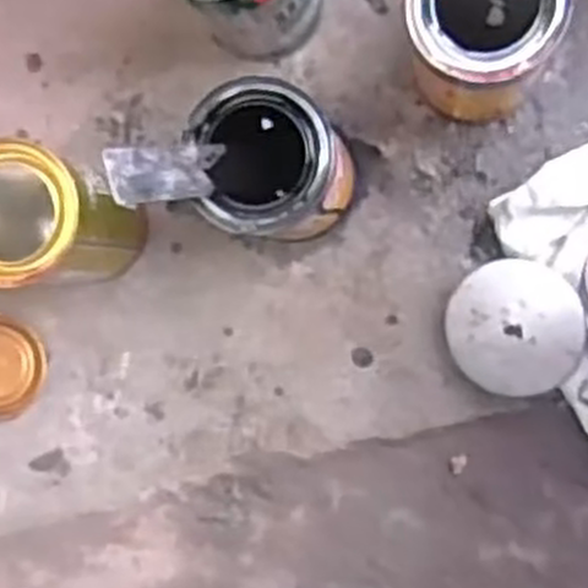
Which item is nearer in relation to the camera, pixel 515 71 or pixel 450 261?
pixel 515 71

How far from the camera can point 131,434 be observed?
0.611 m

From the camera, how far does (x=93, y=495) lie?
61.4 centimetres

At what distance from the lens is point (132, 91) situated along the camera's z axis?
603 millimetres

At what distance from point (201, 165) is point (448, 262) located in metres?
0.185

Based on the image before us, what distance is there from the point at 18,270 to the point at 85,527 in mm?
207

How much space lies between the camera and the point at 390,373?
0.589 meters

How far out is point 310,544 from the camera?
603mm

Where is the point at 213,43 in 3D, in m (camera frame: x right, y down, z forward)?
(-0.048, -0.149, 0.589)

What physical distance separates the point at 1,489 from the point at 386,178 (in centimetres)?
31.0

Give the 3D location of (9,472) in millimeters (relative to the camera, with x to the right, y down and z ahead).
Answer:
(-179, 112, 620)

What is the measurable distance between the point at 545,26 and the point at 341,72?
159 mm

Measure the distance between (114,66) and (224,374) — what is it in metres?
0.200

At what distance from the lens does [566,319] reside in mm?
538

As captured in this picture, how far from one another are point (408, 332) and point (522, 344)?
7.1cm

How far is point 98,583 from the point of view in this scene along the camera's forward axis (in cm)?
62.0

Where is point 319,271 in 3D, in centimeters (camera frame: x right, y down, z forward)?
(1.5, -1.3, 58.9)

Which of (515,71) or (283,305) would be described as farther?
(283,305)

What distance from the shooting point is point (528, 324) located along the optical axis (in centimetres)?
54.3

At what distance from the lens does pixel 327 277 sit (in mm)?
589
